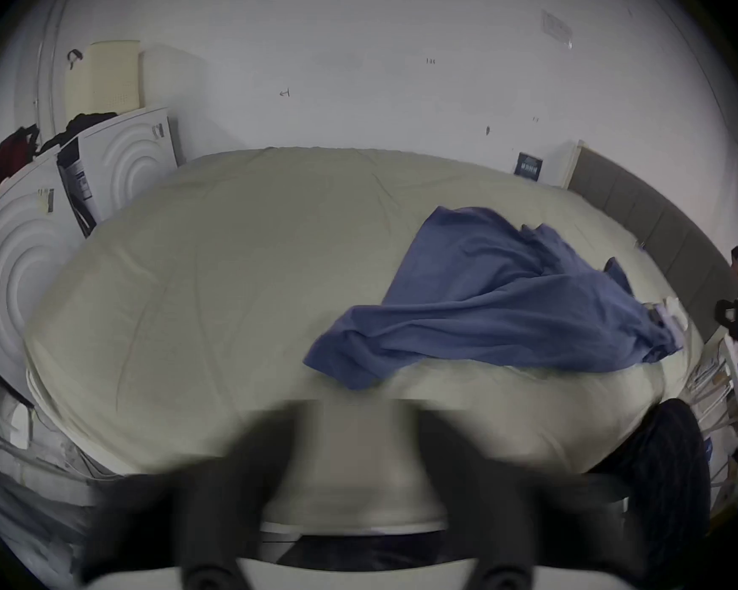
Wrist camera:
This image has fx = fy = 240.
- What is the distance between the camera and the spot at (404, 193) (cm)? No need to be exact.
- Somewhere near 50 cm.
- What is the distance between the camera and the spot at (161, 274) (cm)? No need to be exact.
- Somewhere near 30 cm.
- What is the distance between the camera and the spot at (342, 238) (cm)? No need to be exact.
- Somewhere near 36 cm.
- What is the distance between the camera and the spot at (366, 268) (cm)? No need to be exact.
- Somewhere near 31 cm.
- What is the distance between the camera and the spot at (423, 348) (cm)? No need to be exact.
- Somewhere near 22 cm.
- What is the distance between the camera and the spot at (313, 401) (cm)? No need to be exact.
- Somewhere near 19 cm.
